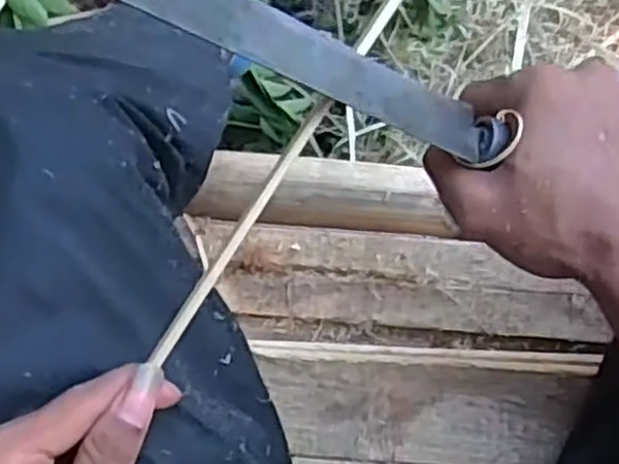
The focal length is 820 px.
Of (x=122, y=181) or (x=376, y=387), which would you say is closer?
(x=122, y=181)

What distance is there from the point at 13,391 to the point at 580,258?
22.8 cm

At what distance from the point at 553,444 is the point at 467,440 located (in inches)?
1.59

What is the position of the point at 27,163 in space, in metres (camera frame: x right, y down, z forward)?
(-0.116, -0.028, 0.343)

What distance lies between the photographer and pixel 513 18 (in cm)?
104.7

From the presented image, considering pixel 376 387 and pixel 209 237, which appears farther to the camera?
pixel 209 237

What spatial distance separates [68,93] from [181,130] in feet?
0.31

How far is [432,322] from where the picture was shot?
49.4 centimetres

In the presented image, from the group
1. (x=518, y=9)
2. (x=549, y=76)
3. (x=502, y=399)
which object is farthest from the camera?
(x=518, y=9)

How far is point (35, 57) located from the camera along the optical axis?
40.0 cm

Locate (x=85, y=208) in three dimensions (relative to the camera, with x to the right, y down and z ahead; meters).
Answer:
(-0.094, -0.010, 0.349)

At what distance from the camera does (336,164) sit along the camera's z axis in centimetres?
51.3

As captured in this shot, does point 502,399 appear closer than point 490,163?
No

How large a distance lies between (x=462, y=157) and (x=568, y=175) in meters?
0.04

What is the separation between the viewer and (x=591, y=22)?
3.515 feet

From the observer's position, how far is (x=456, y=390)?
39.8cm

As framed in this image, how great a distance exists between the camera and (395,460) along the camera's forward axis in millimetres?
404

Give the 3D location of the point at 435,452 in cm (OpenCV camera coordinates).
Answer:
(6.2, 10.7, 39.9)

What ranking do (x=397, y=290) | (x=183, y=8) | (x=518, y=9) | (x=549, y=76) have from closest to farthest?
(x=183, y=8), (x=549, y=76), (x=397, y=290), (x=518, y=9)

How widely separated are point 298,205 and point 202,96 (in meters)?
0.09

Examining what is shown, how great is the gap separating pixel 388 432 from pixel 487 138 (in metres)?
0.16

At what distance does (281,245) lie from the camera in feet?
1.69

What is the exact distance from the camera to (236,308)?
51.1 cm
